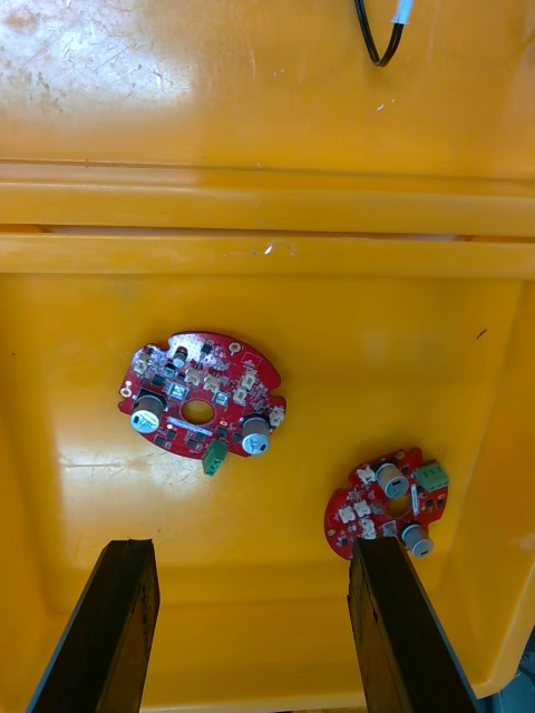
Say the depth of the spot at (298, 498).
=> 0.296 m
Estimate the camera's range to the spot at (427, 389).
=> 0.269 m
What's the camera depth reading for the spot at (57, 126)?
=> 0.200 m
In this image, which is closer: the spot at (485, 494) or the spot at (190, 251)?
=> The spot at (190, 251)
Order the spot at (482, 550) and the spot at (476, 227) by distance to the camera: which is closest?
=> The spot at (476, 227)
